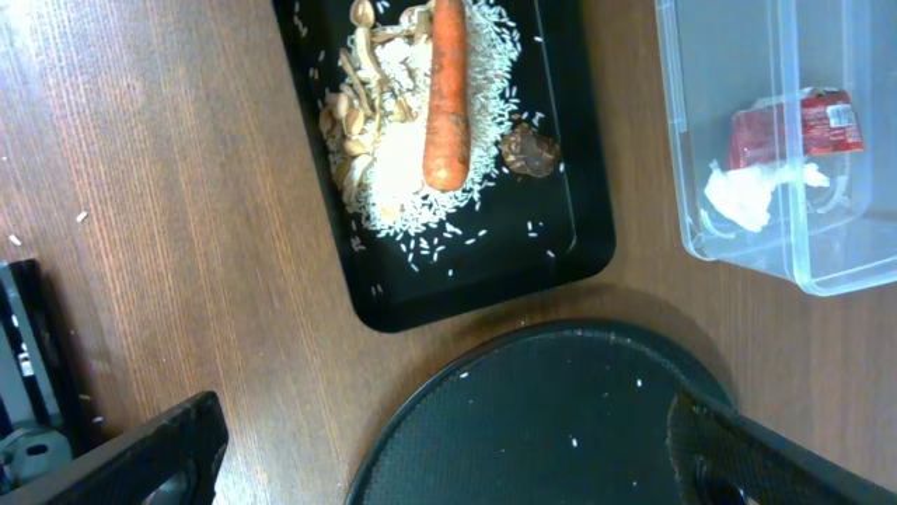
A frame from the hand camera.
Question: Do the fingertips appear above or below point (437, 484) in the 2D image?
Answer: Above.

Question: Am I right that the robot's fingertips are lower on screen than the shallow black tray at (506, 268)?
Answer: Yes.

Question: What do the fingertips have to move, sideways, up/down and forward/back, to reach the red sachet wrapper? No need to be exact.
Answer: Right 0.30 m / up 0.01 m / forward 0.29 m.

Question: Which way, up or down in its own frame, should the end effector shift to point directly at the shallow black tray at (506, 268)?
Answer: Down.

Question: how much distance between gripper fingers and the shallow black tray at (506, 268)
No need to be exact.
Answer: 0.25 m.

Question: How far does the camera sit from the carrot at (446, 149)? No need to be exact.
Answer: 0.28 m.

